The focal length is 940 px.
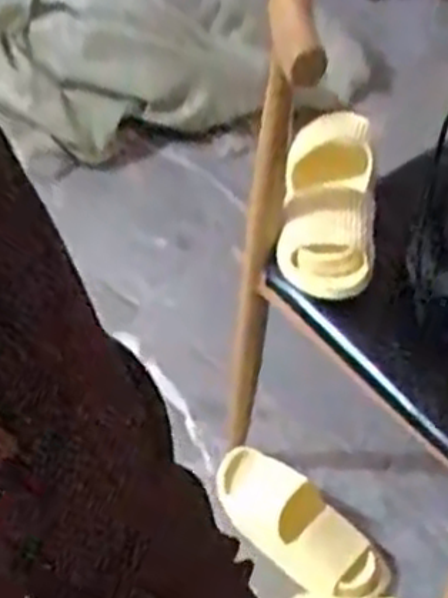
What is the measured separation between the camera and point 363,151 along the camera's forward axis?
1.054 m

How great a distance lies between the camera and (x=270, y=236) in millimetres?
1063

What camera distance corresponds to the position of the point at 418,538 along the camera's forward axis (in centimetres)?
126.5

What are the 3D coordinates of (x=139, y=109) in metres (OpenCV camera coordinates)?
(-0.158, -0.350, 1.830)

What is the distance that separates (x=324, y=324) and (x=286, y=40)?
1.003ft

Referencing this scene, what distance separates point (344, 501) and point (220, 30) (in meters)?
1.074

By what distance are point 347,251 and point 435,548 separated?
1.614 feet

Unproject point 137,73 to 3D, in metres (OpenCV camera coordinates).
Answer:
(-0.171, -0.443, 1.956)

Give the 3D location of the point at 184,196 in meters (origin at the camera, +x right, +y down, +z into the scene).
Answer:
(-0.073, -0.189, 1.813)

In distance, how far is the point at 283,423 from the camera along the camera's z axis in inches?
55.99

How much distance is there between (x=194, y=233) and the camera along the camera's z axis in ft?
6.059

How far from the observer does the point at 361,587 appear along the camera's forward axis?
47.22 inches

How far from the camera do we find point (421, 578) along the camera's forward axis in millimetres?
1236

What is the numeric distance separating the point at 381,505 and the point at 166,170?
2.611ft

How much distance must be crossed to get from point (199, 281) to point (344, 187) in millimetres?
920

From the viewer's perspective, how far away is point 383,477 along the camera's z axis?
4.402 feet

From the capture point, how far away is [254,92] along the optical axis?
1.807 m
